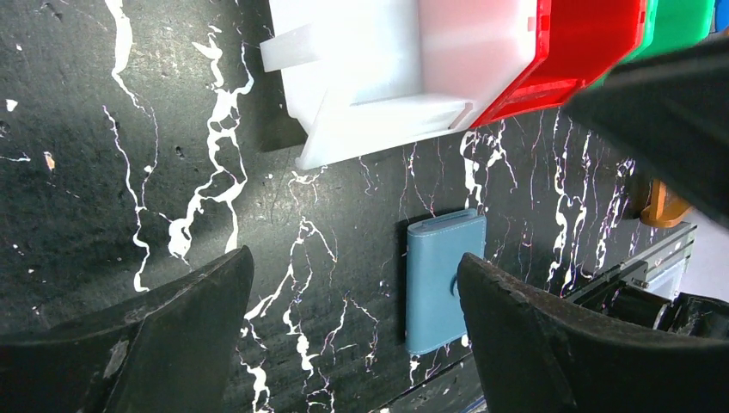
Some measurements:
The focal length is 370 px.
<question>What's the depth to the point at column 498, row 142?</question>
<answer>314 millimetres.</answer>
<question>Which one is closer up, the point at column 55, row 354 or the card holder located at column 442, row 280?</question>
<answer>The point at column 55, row 354.</answer>
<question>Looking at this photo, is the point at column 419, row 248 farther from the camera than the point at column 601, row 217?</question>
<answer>Nope.</answer>
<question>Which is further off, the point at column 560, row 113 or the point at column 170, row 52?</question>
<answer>The point at column 560, row 113.</answer>
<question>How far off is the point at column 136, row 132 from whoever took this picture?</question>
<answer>171 millimetres.</answer>
